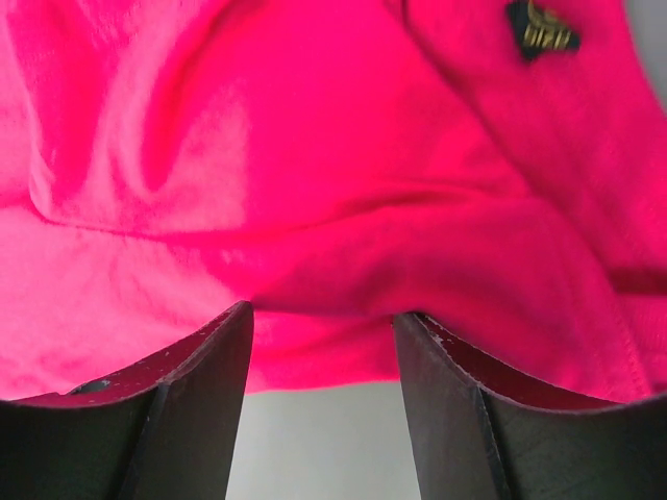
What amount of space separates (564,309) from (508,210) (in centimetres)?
3.6

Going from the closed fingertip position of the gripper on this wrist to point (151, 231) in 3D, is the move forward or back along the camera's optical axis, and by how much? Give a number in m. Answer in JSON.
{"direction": "forward", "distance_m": 0.024}

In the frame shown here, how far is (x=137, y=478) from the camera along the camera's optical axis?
6.2cm

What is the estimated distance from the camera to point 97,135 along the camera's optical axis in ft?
0.550

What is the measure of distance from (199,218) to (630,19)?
0.483 feet

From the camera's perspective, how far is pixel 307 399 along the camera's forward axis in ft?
0.603

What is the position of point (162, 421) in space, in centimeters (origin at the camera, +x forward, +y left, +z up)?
(6.7, 2.8, -2.8)

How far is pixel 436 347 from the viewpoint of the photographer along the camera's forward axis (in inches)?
3.88

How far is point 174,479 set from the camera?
7.3 cm

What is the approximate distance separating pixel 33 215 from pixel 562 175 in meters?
0.222

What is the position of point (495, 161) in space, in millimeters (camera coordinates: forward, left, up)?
(121, -48, 27)

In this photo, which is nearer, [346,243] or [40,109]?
[346,243]

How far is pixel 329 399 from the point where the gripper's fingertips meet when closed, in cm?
5.2

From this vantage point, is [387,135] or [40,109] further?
[40,109]

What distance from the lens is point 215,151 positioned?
15.1 centimetres

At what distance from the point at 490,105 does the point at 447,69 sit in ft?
0.054

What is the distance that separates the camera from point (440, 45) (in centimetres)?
11.5

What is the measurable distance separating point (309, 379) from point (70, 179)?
0.134 m

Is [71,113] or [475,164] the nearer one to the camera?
[475,164]

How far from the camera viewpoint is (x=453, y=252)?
13.0cm

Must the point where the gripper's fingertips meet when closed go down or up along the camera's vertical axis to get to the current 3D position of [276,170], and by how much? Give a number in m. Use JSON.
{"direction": "up", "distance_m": 0.049}

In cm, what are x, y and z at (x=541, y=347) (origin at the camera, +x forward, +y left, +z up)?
(13.2, -6.8, -3.1)

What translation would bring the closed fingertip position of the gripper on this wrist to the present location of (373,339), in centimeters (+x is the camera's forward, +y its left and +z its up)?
(0.3, -1.9, -1.2)

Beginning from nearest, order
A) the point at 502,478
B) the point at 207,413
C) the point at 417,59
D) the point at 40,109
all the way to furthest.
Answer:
the point at 502,478 < the point at 207,413 < the point at 417,59 < the point at 40,109

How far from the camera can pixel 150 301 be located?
185 millimetres

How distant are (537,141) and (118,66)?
151 millimetres

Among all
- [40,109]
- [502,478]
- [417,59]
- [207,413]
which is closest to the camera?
[502,478]
